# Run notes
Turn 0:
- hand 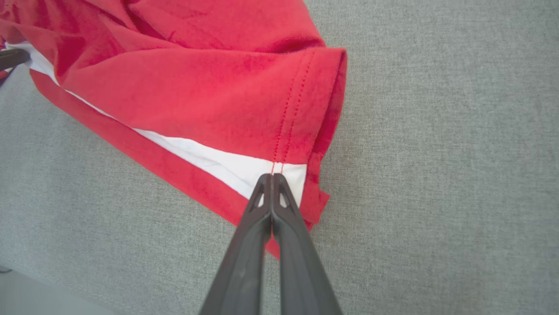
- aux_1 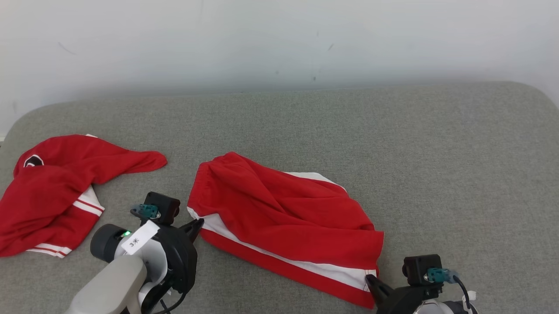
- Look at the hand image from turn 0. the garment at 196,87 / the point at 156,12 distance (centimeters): 7
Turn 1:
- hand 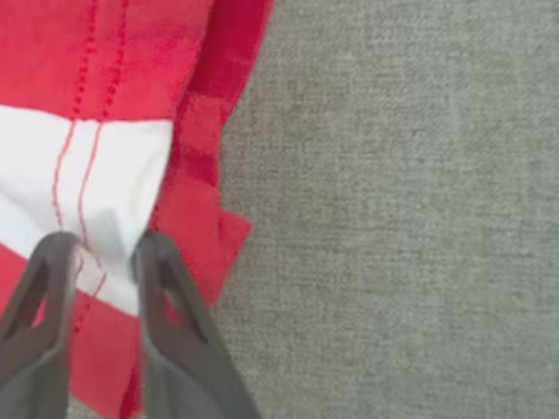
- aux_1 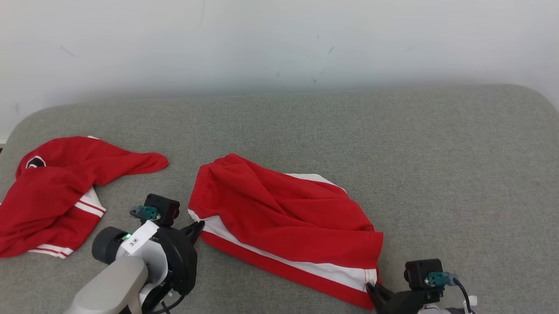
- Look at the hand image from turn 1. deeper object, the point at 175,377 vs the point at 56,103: point at 56,103
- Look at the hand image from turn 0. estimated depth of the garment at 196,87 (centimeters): 12
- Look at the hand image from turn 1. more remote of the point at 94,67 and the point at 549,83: point at 549,83
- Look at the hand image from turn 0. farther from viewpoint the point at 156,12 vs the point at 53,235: point at 53,235
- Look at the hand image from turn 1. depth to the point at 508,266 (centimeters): 12
